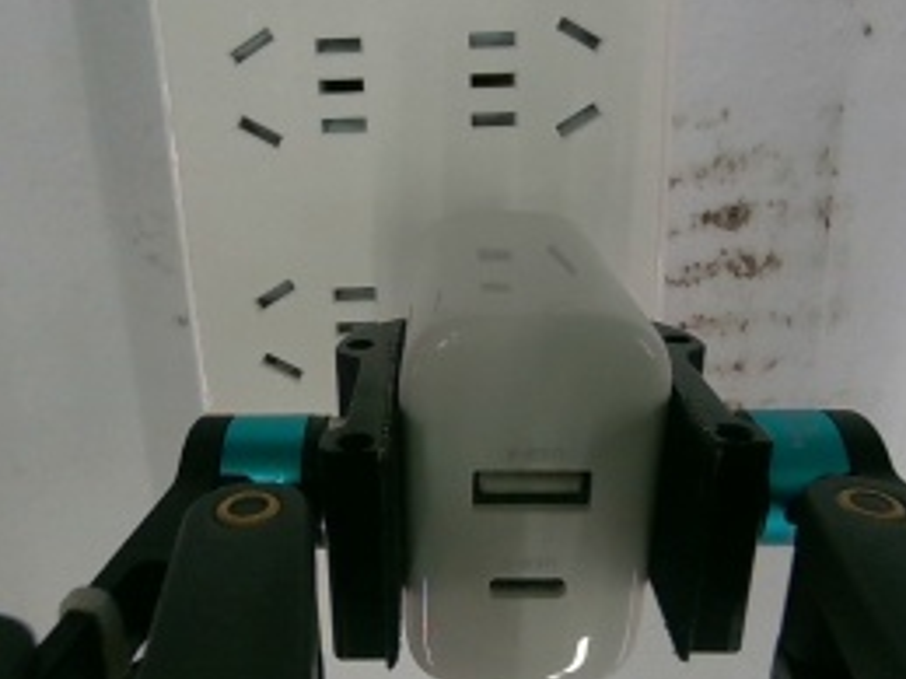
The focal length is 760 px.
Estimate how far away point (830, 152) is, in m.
0.160
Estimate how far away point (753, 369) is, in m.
0.174
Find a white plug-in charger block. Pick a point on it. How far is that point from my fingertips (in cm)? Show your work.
Where the fingertips would meet: pixel (492, 383), depth ~ 11.2 cm
White plug-in charger block: pixel (533, 390), depth ~ 8.2 cm
Ahead = object depth - fingertip depth = 8.2 - 11.2 = -3.0 cm
Right of the fingertips ~ 0.2 cm
Down from the fingertips ~ -0.1 cm
Distance = sqrt(ahead**2 + right**2 + down**2) = sqrt((-3.0)**2 + 0.2**2 + (-0.1)**2) = 3.0 cm
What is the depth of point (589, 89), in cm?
12.9
